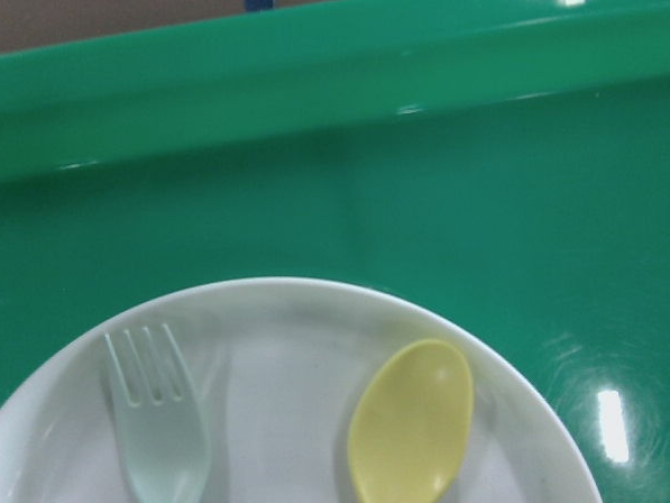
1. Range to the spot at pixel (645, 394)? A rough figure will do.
16 centimetres
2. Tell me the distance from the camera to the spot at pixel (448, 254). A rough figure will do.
16 centimetres
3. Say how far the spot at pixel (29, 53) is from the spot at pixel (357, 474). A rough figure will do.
13 centimetres
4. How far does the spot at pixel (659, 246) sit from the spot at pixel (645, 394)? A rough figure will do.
5 centimetres
